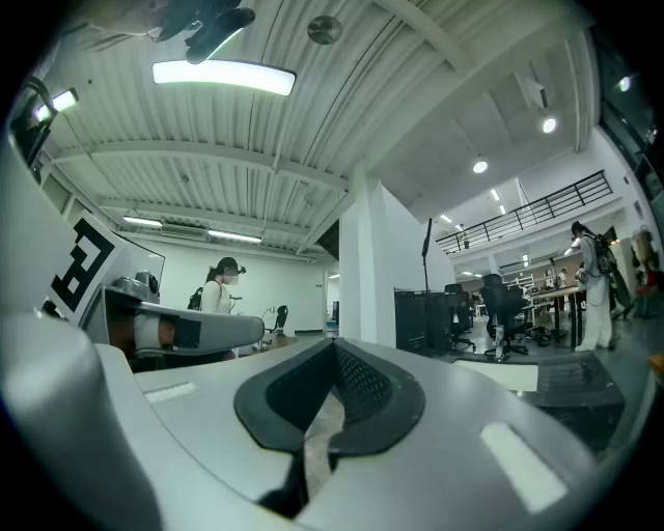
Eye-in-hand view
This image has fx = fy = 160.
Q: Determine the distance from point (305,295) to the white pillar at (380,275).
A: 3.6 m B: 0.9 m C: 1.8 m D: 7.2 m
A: A
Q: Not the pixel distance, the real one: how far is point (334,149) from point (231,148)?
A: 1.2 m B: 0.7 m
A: A
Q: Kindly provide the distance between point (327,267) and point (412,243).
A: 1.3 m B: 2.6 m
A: B
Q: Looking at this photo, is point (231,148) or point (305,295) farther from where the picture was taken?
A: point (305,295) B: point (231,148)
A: A
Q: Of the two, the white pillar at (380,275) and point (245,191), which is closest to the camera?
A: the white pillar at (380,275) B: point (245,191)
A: A
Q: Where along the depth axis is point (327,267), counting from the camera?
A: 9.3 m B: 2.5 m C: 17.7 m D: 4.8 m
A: D
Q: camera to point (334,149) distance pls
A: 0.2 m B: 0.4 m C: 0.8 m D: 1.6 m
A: D
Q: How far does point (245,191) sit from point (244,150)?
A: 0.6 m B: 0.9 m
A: B
